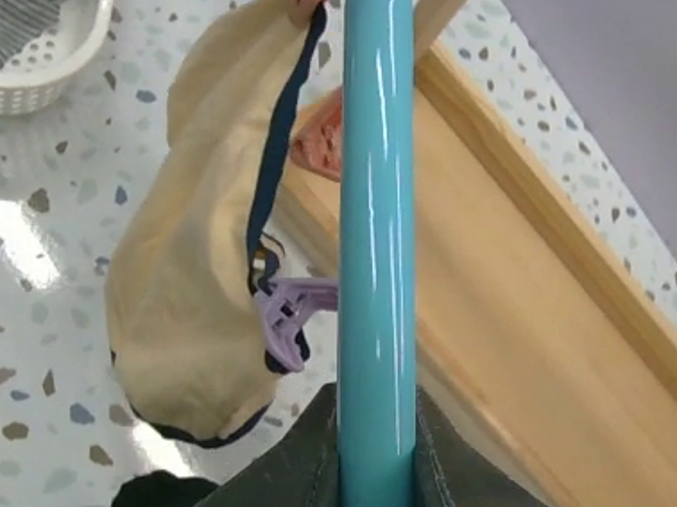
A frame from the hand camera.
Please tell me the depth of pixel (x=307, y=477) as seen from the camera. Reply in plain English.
The camera is 3.6 inches from pixel (x=307, y=477).

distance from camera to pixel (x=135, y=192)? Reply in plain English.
Roughly 22.6 inches.

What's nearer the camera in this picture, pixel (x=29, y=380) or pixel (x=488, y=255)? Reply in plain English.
It looks like pixel (x=29, y=380) is nearer.

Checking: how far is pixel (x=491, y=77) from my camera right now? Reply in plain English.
30.6 inches from the camera.

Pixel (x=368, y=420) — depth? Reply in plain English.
About 4.1 inches.

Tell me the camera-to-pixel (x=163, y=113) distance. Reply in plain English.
That's 24.0 inches.

